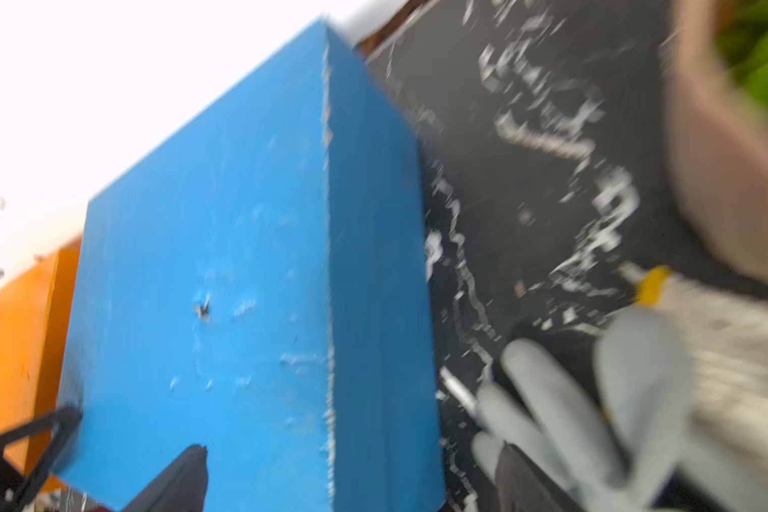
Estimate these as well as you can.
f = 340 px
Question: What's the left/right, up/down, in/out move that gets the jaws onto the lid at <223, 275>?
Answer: Should be 0.073 m to the left, 0.002 m up and 0.101 m forward.

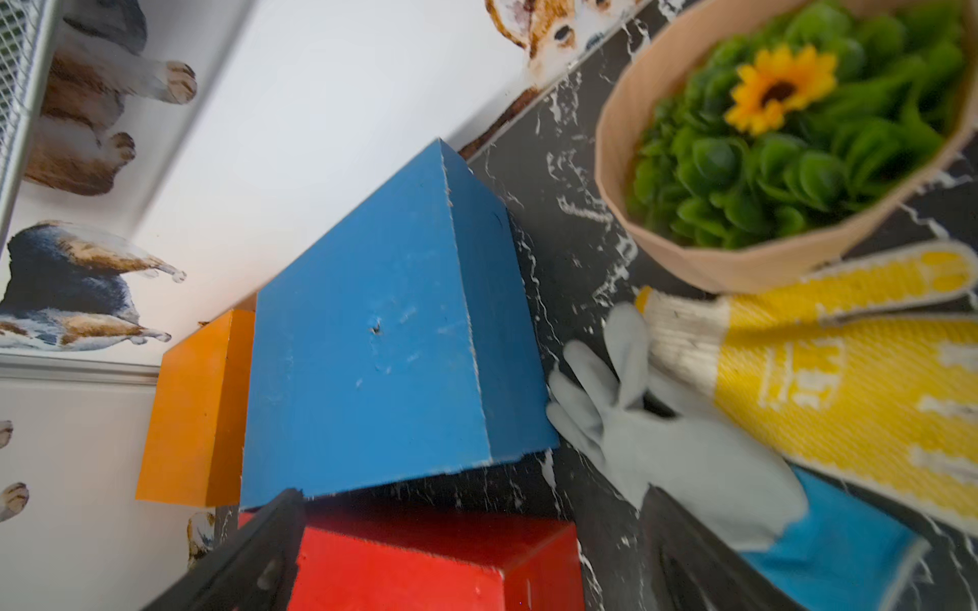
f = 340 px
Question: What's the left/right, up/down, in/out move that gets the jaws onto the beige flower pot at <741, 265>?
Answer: Should be 0.119 m to the right, 0.036 m up and 0.085 m forward.

